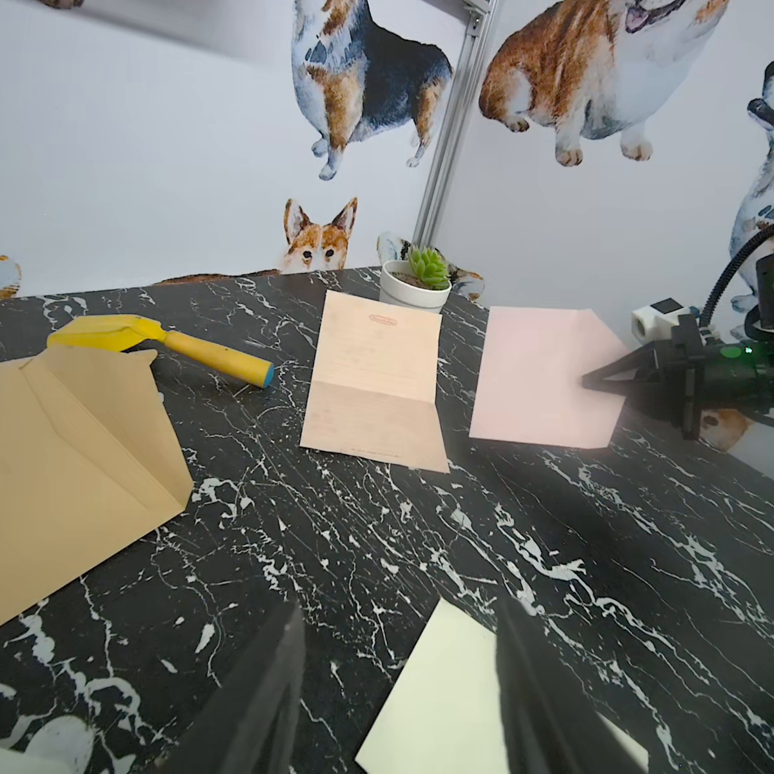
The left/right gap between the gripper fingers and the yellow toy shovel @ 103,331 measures 11 inches left.
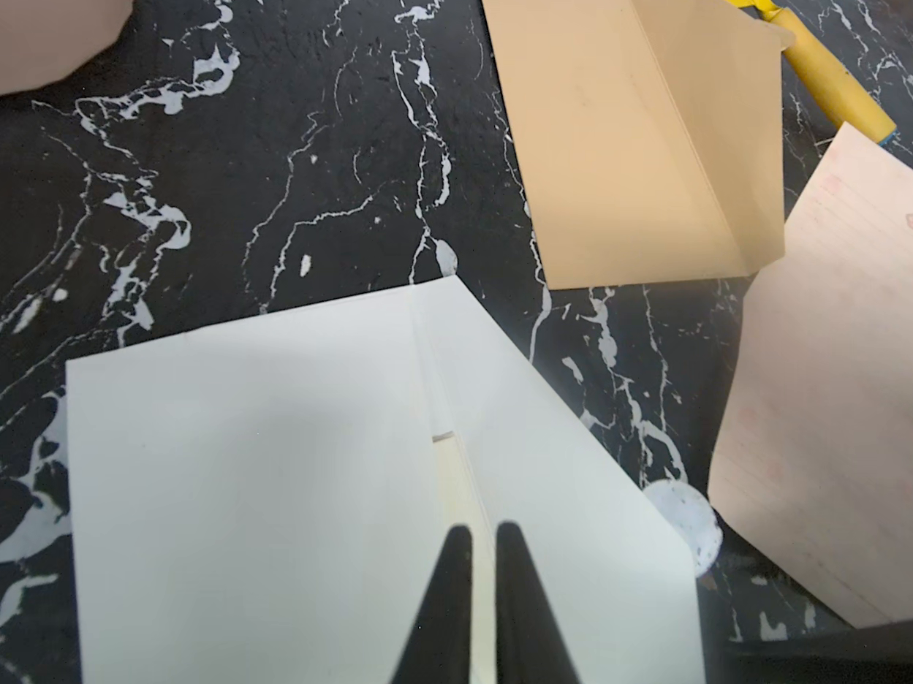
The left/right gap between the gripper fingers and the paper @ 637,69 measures 3 inches right.
